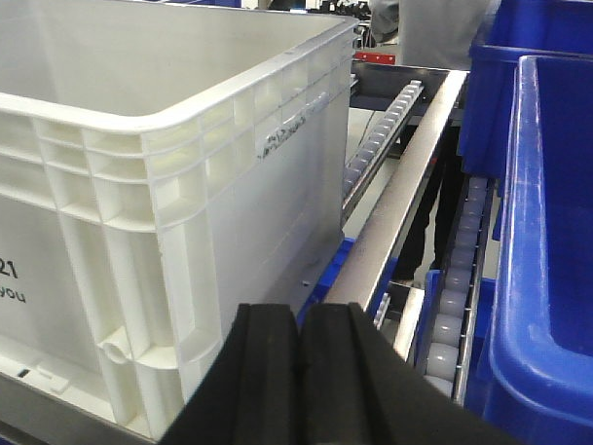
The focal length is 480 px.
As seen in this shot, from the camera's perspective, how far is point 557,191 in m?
0.584

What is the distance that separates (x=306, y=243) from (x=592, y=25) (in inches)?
29.56

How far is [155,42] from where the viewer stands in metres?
0.503

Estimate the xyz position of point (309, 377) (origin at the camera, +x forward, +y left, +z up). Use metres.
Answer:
(0.088, -0.002, -0.028)

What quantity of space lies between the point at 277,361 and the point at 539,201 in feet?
0.623

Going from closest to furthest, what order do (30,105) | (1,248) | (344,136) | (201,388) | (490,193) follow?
(201,388), (30,105), (1,248), (344,136), (490,193)

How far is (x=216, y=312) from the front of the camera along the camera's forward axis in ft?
0.921

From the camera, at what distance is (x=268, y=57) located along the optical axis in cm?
46.1

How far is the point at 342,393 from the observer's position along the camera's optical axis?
0.274 ft

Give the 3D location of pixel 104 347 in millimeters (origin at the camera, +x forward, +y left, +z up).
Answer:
(278, 110, -71)

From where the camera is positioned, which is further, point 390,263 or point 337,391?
point 390,263

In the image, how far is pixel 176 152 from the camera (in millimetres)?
218

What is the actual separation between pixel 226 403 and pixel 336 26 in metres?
0.358

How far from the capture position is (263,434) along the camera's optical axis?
7.3cm

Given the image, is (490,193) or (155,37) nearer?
(155,37)

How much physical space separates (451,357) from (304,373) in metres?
0.319

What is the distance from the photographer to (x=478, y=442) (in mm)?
66

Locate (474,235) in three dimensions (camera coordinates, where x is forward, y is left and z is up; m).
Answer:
(0.527, -0.195, -0.014)

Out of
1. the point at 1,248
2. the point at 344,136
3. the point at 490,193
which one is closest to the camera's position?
the point at 1,248

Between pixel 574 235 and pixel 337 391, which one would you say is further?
pixel 574 235

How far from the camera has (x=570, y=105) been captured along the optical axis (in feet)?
1.762

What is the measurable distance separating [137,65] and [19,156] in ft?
1.074

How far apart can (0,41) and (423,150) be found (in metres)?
0.521
